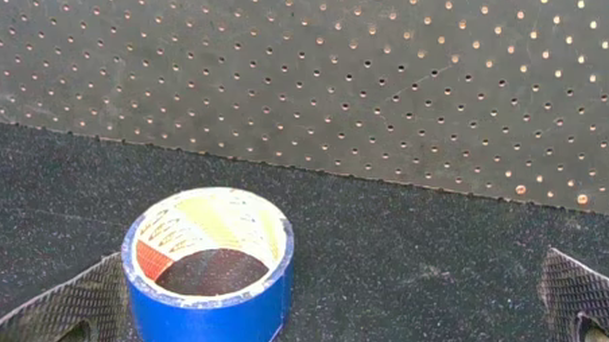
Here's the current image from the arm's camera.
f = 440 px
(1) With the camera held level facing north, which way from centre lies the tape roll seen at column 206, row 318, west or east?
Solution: west
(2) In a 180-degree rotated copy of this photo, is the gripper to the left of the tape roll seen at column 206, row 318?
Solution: yes
